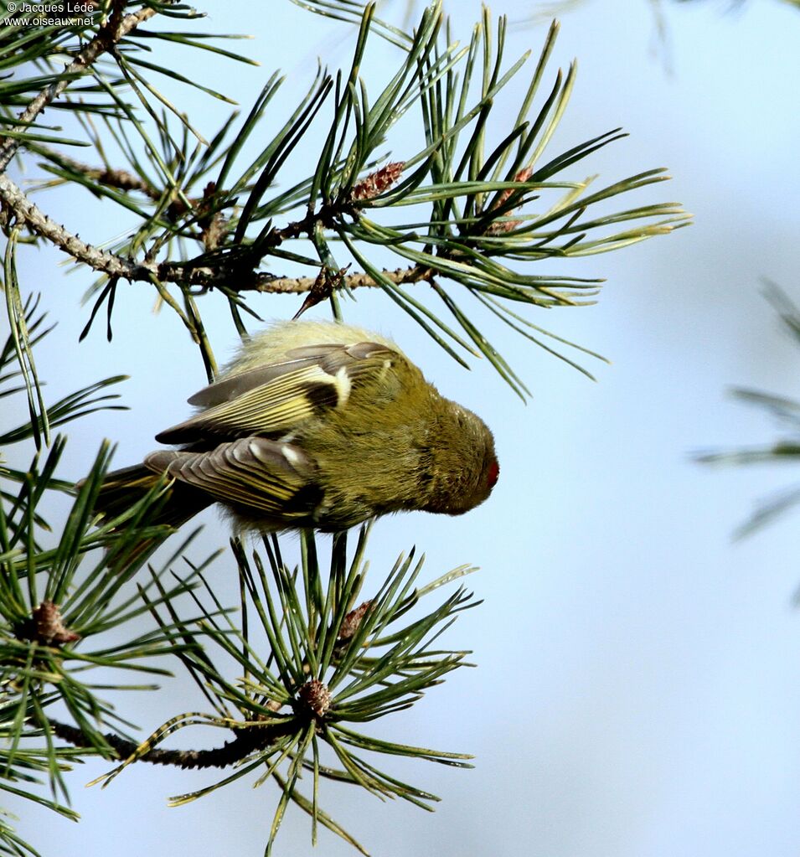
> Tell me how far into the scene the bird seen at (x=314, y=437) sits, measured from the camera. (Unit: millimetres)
406 mm
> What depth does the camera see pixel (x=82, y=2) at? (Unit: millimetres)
308 mm
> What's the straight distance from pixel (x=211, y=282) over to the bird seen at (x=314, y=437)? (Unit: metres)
0.087 m
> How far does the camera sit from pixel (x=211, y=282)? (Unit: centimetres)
32.7 cm
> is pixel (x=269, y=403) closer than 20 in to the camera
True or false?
True
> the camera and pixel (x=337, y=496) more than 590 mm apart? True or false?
False
